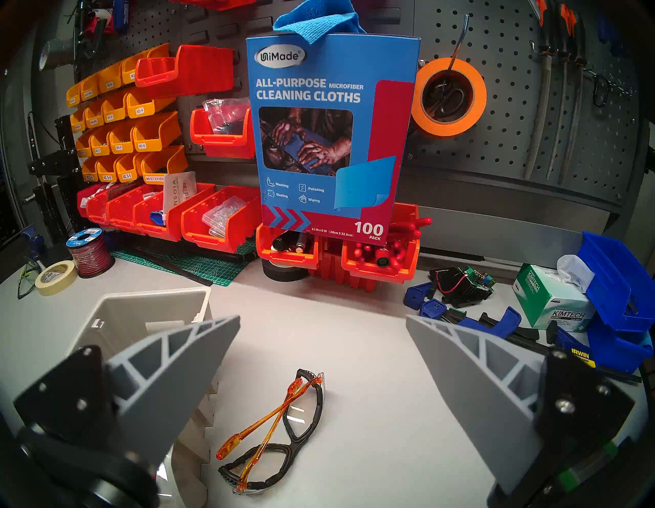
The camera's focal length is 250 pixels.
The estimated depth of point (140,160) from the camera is 53.0 cm.
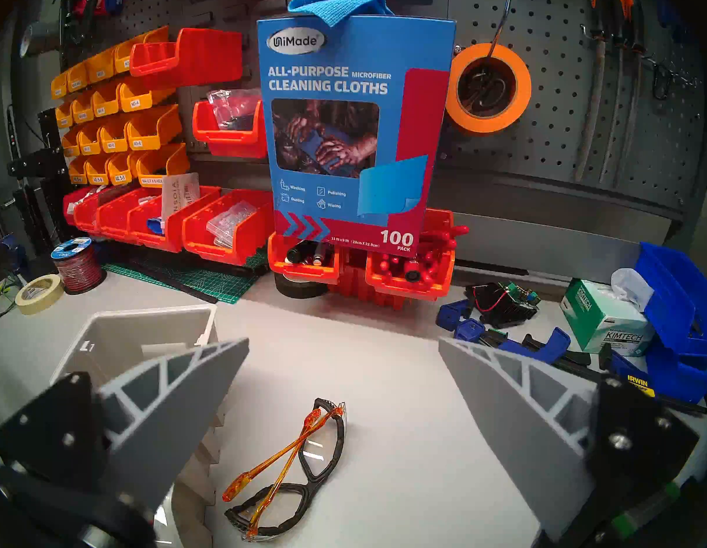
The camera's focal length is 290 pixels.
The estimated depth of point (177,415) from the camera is 6.3 cm.
